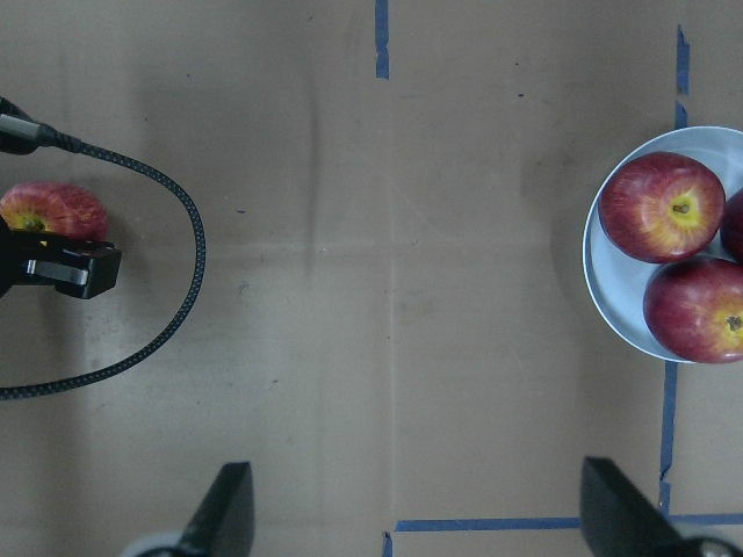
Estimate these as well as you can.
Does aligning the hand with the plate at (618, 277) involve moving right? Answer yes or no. yes
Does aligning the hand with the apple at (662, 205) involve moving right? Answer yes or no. yes
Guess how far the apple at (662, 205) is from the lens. Judging by eye, the apple at (662, 205) is 360 mm from the camera.
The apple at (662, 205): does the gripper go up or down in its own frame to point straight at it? In the gripper's own frame, pointing straight at the apple at (662, 205) requires the gripper to move up.
